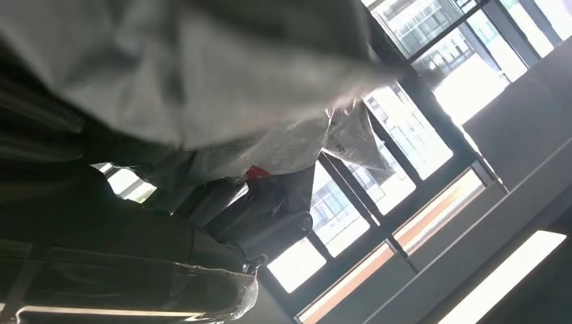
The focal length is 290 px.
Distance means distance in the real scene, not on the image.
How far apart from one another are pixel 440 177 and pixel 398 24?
1.504m

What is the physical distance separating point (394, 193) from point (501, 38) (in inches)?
69.24

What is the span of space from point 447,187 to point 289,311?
6.003 feet

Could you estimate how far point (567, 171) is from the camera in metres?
2.323

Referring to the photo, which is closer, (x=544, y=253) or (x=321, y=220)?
(x=544, y=253)

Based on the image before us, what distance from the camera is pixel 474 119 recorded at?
2.549 meters

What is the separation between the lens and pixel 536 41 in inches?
102.03

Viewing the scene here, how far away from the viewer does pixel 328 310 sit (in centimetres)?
256.9

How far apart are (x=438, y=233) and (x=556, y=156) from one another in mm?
1109

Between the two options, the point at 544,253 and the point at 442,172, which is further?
the point at 442,172

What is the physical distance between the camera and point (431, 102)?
103.64 inches

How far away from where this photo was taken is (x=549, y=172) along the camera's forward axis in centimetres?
233.3

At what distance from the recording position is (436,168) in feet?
8.751

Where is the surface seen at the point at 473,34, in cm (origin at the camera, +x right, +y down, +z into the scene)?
(177.7, -123.6, 271.3)

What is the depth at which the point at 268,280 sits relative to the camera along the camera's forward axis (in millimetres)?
2611

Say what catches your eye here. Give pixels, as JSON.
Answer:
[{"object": "package", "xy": [202, 74]}]

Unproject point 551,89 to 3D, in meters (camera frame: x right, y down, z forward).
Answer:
(2.306, -0.660, 2.490)
